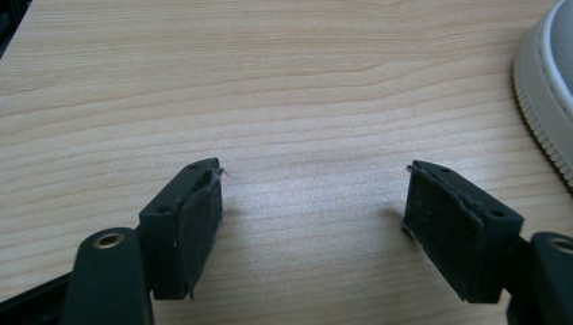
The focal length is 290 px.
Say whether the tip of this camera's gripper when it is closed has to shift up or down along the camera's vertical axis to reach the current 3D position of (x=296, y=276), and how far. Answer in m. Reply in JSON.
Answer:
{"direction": "down", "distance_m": 0.030}

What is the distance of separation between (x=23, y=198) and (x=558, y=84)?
0.687 ft

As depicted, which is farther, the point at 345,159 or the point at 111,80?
the point at 111,80

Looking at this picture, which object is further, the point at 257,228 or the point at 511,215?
the point at 257,228

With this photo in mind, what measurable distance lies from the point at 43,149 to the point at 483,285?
157 mm

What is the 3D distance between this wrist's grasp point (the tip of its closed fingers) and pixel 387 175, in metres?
0.030

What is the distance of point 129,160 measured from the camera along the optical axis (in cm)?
11.8

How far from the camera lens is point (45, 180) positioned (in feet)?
0.371

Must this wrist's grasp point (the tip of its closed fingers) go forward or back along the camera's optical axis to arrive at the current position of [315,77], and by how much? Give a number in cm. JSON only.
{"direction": "forward", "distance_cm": 2.7}

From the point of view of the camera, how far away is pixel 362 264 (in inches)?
3.89

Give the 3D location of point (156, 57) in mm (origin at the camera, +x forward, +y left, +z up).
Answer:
(147, 66, 53)

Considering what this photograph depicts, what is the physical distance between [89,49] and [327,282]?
0.160 m

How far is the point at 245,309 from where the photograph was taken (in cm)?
9.2

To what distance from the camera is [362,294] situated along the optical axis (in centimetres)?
9.4

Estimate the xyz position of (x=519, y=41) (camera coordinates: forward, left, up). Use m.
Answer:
(0.155, -0.124, 0.065)

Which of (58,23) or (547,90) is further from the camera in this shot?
(58,23)

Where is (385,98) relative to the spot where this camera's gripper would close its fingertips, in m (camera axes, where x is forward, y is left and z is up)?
(0.021, -0.036, 0.037)

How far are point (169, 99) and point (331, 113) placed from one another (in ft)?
0.242

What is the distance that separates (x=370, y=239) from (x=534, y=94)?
0.315 ft

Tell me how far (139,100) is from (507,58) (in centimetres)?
18.2

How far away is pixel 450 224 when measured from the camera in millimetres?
71

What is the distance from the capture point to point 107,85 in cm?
13.7

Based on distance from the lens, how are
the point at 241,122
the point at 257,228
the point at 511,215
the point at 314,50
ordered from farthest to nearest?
the point at 314,50 → the point at 241,122 → the point at 257,228 → the point at 511,215

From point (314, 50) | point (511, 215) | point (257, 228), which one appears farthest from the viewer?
point (314, 50)

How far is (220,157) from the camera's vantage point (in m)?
0.119

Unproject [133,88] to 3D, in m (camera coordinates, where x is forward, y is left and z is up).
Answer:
(0.137, 0.072, 0.035)

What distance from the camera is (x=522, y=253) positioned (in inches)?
2.38
